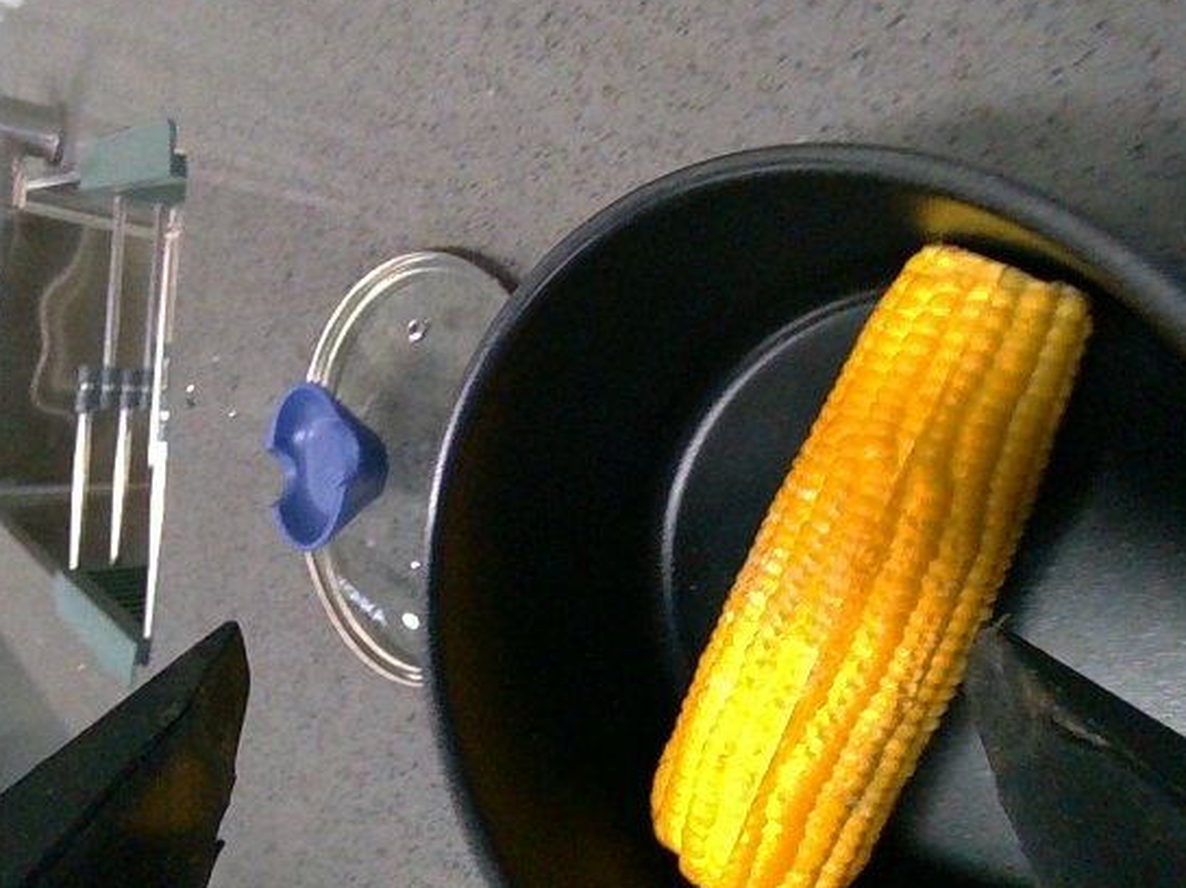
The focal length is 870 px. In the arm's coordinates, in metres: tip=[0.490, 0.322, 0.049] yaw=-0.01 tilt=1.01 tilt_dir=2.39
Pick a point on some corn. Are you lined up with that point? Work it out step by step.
Corn: at (865, 573)
Spot straight below the gripper: (958, 600)
Error right in the image ≈ -0.014 m
Error up in the image ≈ 0.005 m
Image right, in the arm's axes = (cos(yaw), sin(yaw)) = (cos(-0.01), sin(-0.01)) = (1.000, -0.010)
Image up, in the arm's axes = (-sin(yaw), cos(yaw)) = (0.010, 1.000)
Move = error right * image right + error up * image up = -0.014 * (1.000, -0.010) + 0.005 * (0.010, 1.000) = (-0.014, 0.005) m
Goal = tip + move = (0.490, 0.322) + (-0.014, 0.005) = (0.476, 0.327) m
Distance to move = sqrt((-0.014)^2 + 0.005^2) = 0.015 m
Lined up (within 0.02 m)? 0.015 < 0.02, so yes
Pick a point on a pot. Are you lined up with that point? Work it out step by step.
Pot: at (516, 573)
Spot straight below the gripper: (958, 600)
Error right in the image ≈ -0.104 m
Error up in the image ≈ 0.001 m
Image right, in the arm's axes = (cos(yaw), sin(yaw)) = (cos(-0.01), sin(-0.01)) = (1.000, -0.010)
Image up, in the arm's axes = (-sin(yaw), cos(yaw)) = (0.010, 1.000)
Move = error right * image right + error up * image up = -0.104 * (1.000, -0.010) + 0.001 * (0.010, 1.000) = (-0.104, 0.002) m
Goal = tip + move = (0.490, 0.322) + (-0.104, 0.002) = (0.386, 0.324) m
Distance to move = sqrt((-0.104)^2 + 0.002^2) = 0.104 m
Lined up (within 0.02 m)? 0.104 >= 0.02, so no
